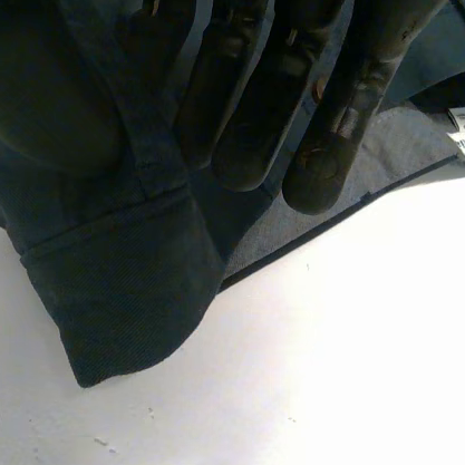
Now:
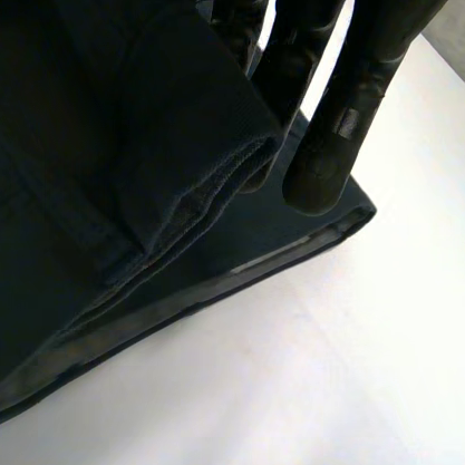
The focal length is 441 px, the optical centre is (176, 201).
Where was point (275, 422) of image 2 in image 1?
out of view
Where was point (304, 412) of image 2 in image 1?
out of view
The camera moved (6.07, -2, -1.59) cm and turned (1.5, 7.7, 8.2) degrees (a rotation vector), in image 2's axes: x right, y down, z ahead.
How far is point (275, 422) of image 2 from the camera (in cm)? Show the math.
Same point in image 1: out of view, so can't triangulate
Estimated depth ~ 21.0 cm
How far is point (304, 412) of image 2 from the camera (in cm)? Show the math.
Same point in image 1: out of view, so can't triangulate
Estimated depth ~ 22.0 cm
